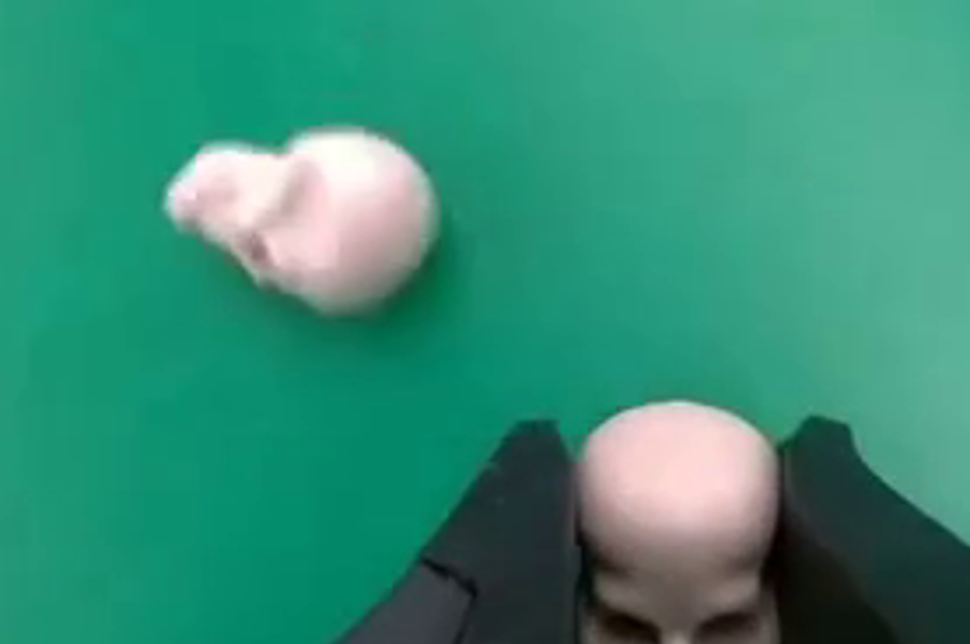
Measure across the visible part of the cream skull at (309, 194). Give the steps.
Physical size ≈ 2.1 cm
Edge pixels: (270, 284), (338, 130)
Size in pixels = √((338 − 270)² + (284 − 130)²) = 168 px
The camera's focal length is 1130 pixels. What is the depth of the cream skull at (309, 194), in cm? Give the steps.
Depth = focal length × physical size ÷ size in pixels = 1130 × 2.1 ÷ 168 = 14.1 cm
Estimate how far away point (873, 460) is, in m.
0.138
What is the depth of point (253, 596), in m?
0.140
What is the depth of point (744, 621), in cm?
9.6
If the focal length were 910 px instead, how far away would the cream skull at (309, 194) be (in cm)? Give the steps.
Depth = focal length × physical size ÷ size in pixels = 910 × 2.1 ÷ 168 = 11.4 cm
